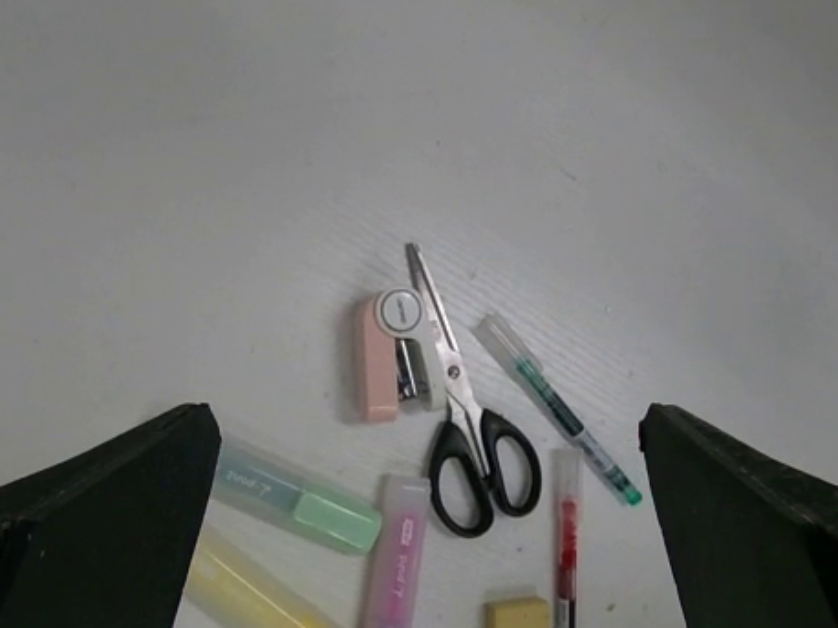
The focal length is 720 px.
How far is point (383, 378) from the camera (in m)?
0.347
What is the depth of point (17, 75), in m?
0.314
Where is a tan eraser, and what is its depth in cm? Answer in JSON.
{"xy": [515, 623], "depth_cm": 37.8}
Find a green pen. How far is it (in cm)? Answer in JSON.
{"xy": [507, 348], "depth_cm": 39.8}
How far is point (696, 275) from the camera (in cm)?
45.3
